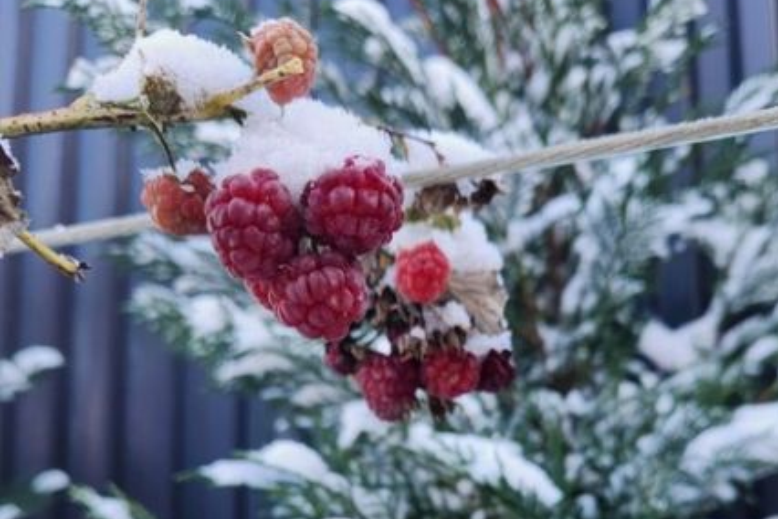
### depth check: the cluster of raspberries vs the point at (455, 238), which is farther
The point at (455, 238) is deeper.

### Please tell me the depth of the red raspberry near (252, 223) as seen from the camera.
It's 34.2 centimeters away.

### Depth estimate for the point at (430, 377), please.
Approximately 40.5 centimeters.

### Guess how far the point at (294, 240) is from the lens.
The depth is 35.1 centimeters.

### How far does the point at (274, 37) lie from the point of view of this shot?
That's 35.1 centimeters.

